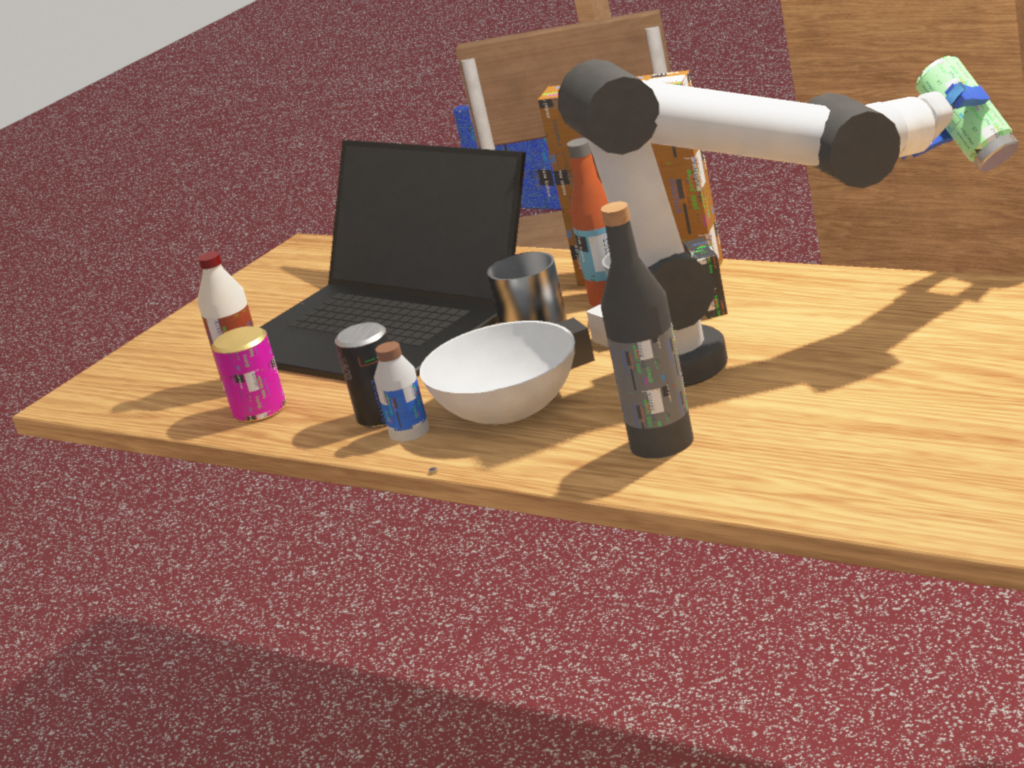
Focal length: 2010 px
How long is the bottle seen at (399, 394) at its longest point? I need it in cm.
13 cm
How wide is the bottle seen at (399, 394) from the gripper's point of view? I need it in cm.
5 cm
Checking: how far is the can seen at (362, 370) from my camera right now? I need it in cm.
252 cm
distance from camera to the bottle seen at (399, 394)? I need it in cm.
248 cm
